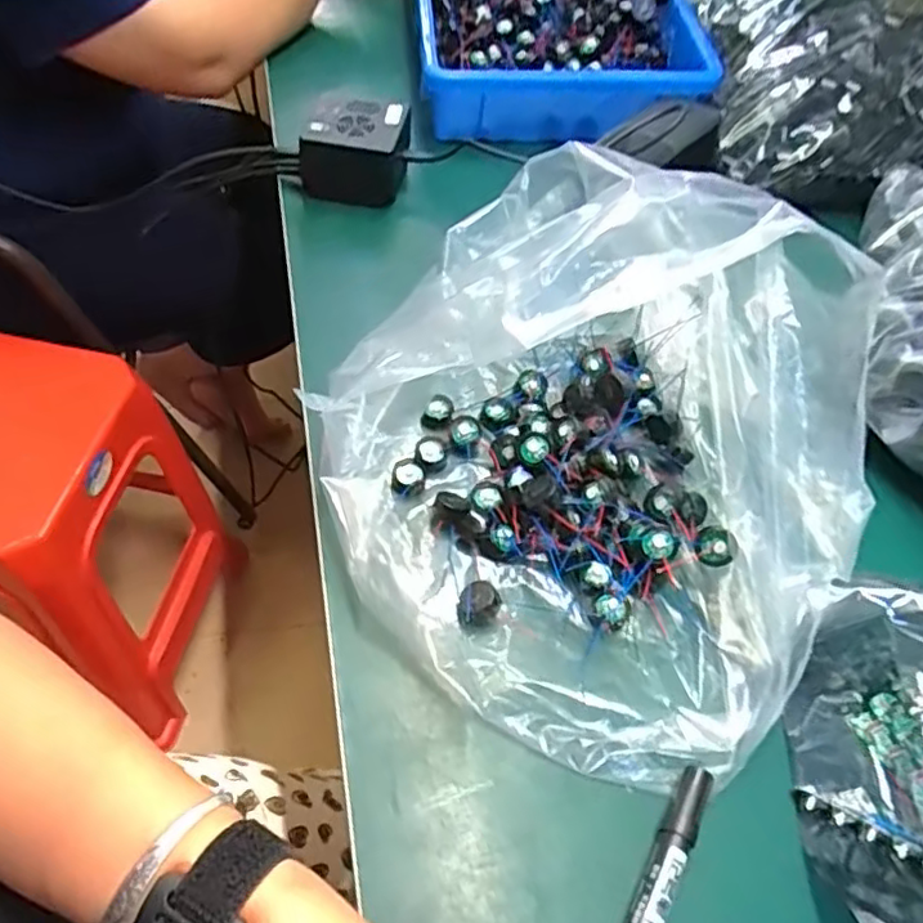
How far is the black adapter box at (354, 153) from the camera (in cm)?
60.8
